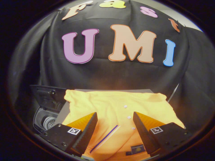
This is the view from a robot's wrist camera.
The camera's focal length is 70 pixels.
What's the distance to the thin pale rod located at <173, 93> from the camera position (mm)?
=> 624
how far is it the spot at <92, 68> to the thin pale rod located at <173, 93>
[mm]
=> 961
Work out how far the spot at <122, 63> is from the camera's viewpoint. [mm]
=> 490
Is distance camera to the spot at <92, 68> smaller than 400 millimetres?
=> No.
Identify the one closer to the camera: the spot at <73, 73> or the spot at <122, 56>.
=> spot at <122, 56>
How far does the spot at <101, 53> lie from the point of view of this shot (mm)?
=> 463
